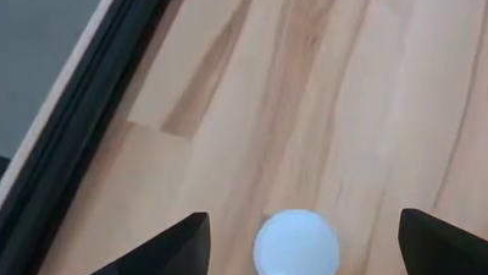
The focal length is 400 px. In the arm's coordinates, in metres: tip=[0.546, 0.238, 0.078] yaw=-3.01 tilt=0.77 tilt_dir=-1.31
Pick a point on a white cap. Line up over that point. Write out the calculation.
White cap: pixel (297, 252)
Spot straight below the gripper: (304, 234)
Error right in the picture: about -0.003 m
Error up in the picture: about -0.005 m
Picture right, in the arm's axes = (cos(yaw), sin(yaw)) = (cos(-3.01), sin(-3.01)) = (-0.991, -0.131)
Picture up, in the arm's axes = (-sin(yaw), cos(yaw)) = (0.131, -0.991)
Move = error right * picture right + error up * picture up = -0.003 * (-0.991, -0.131) + (-0.005) * (0.131, -0.991) = (0.002, 0.005) m
Goal = tip + move = (0.546, 0.238) + (0.002, 0.005) = (0.548, 0.243) m
Distance to move = sqrt(0.002^2 + 0.005^2) = 0.005 m
Lined up before moving (within 0.02 m)? 0.005 < 0.02, so yes
